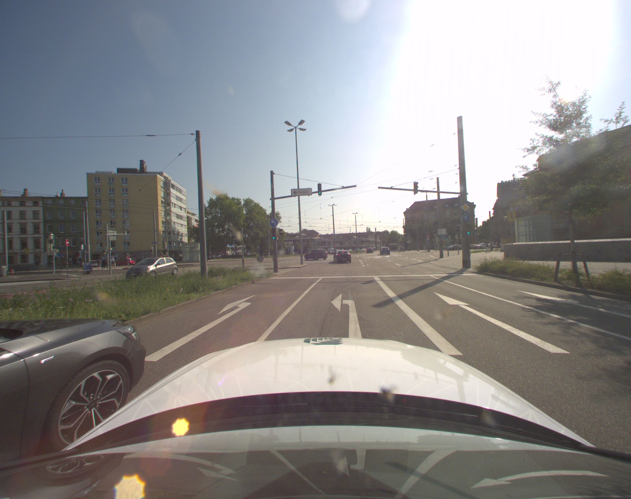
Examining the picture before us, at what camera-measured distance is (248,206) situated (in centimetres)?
7968

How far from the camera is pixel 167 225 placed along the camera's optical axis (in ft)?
217

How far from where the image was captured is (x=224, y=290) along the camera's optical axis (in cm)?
876

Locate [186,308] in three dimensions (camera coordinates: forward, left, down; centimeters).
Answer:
(653, 369, 164)

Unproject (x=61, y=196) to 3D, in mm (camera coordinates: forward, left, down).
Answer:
(61974, 67686, -13361)

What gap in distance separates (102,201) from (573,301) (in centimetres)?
8156

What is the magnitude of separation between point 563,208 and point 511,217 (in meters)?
15.5

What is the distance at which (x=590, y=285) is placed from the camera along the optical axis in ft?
25.7

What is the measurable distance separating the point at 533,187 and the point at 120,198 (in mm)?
78065

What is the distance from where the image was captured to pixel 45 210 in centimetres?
5673

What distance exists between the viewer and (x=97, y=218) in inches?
2317

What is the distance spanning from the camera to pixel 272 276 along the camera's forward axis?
1396 cm

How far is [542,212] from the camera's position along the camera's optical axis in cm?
930

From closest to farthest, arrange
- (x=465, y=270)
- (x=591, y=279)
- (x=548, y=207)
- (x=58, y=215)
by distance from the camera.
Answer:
(x=591, y=279)
(x=548, y=207)
(x=465, y=270)
(x=58, y=215)

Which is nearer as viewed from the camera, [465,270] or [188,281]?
[188,281]

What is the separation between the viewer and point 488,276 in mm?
12092

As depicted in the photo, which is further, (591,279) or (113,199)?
(113,199)

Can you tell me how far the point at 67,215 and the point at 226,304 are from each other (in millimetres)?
78207

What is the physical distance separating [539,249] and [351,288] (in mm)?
19031

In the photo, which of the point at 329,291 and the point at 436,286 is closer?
the point at 329,291

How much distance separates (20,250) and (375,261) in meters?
82.1

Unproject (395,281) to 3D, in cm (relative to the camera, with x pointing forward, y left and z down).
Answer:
(1095, -351, 154)

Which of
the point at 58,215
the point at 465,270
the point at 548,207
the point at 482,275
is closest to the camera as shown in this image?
the point at 548,207
